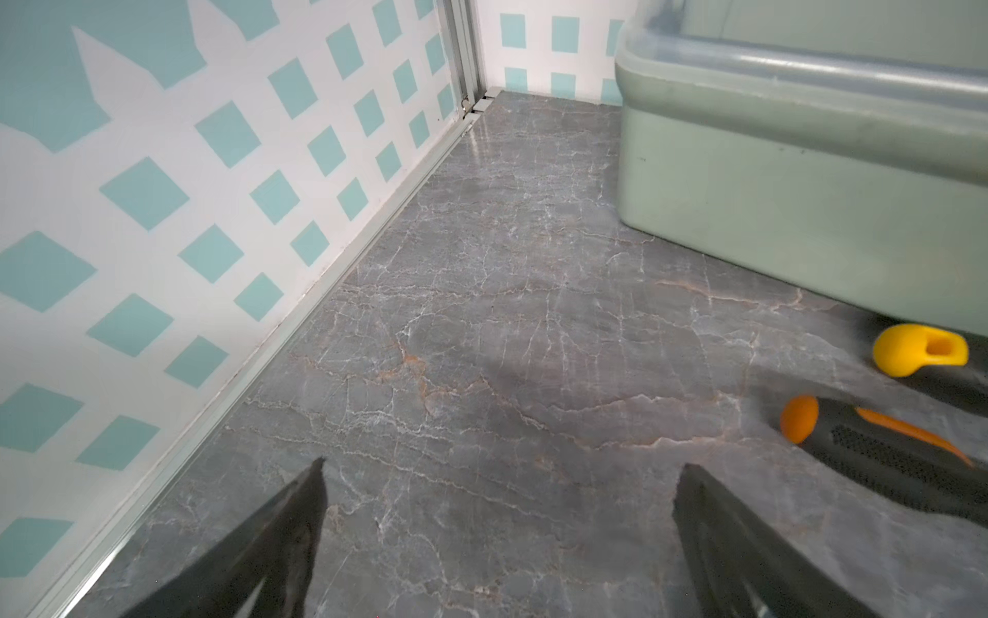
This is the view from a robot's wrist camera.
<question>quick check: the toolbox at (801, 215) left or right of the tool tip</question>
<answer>right</answer>
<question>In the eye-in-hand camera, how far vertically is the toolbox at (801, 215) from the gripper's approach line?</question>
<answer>5 cm up</answer>
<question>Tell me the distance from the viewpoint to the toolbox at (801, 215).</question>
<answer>17 cm</answer>
